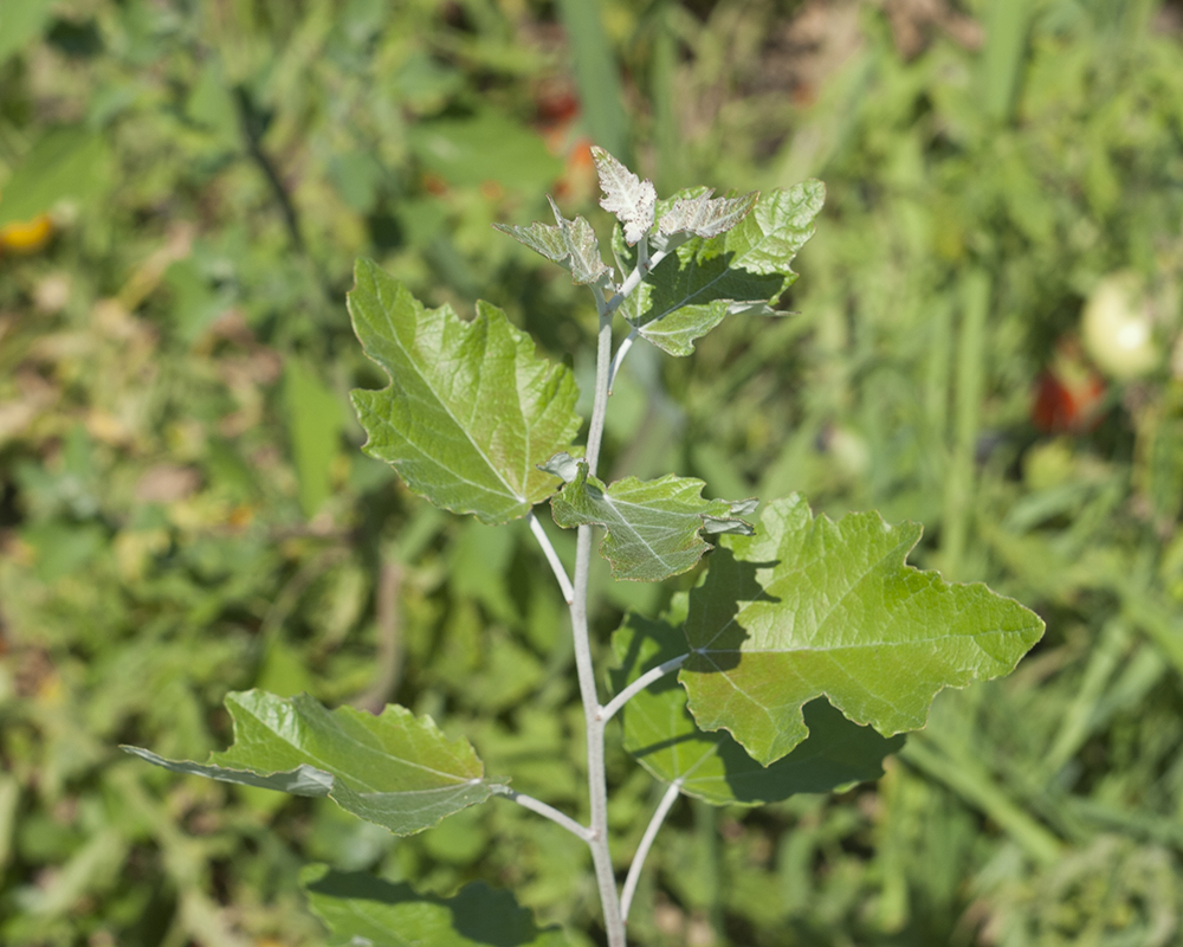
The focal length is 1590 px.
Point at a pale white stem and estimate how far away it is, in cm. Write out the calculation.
Pixel: (647, 845)
Edges: (620, 912), (676, 779)
Size in pixels = √((676 − 620)² + (912 − 779)²) = 144 px
Real size ≈ 2.8 cm
Distance = focal length × real size ÷ size in pixels = 1590 × 2.8 ÷ 144 = 30.9 cm
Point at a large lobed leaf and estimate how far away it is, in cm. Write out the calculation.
Pixel: (347, 758)
Edges: (123, 747), (489, 783)
Size in pixels = √((489 − 123)² + (783 − 747)²) = 368 px
Real size ≈ 6.5 cm
Distance = focal length × real size ÷ size in pixels = 1590 × 6.5 ÷ 368 = 28.1 cm
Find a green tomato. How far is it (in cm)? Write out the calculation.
Pixel: (1119, 328)
Edges: (1110, 276), (1129, 379)
Size in pixels = √((1129 − 1110)² + (379 − 276)²) = 105 px
Real size ≈ 4.2 cm
Distance = focal length × real size ÷ size in pixels = 1590 × 4.2 ÷ 105 = 63.6 cm
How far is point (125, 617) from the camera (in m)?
0.664
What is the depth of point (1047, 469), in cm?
64.3
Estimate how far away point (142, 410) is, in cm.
77.0
